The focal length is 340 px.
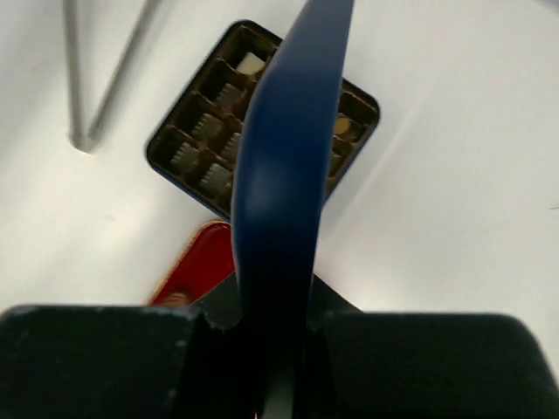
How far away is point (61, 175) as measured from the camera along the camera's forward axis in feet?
1.392

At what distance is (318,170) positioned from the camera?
2.56 inches

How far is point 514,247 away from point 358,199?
6.71 inches

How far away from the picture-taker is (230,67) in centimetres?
36.3

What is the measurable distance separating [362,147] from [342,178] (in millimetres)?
45

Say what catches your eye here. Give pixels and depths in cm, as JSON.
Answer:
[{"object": "dark blue lid", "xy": [288, 157], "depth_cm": 6.5}]

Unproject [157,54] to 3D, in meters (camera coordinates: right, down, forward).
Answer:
(-0.153, -0.191, 0.421)

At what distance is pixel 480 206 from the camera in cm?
36.6

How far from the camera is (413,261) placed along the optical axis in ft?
1.213

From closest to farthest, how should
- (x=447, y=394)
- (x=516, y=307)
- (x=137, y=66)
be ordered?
(x=447, y=394) → (x=516, y=307) → (x=137, y=66)

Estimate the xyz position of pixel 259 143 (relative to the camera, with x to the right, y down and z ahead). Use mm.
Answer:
(-4, -13, 67)

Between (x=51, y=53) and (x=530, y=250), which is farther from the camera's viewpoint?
(x=51, y=53)

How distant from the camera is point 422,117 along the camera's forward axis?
38.0 centimetres

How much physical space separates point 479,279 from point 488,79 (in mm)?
220

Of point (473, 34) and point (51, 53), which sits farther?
point (51, 53)

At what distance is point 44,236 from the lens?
0.421m

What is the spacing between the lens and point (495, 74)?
37.5 cm

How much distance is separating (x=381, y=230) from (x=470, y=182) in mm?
109
